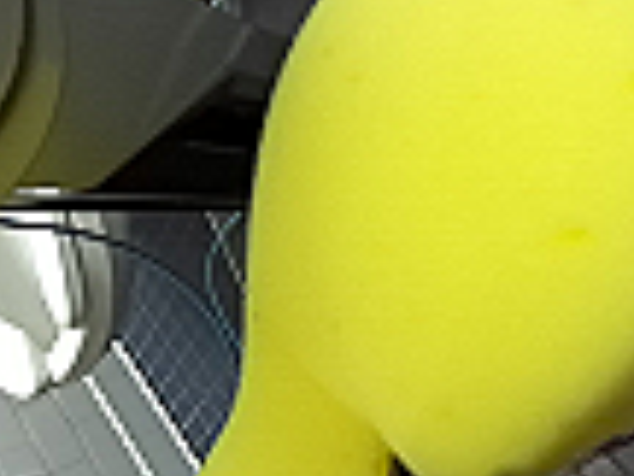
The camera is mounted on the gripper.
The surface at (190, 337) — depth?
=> 110.3 cm.
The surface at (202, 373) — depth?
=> 108.8 cm.
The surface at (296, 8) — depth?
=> 56.1 cm.
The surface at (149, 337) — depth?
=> 117.1 cm.
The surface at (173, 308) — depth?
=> 112.9 cm.
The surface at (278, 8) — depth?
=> 57.7 cm.
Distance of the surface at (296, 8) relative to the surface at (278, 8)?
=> 2.7 cm.
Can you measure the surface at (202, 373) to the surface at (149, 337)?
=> 16.9 cm.
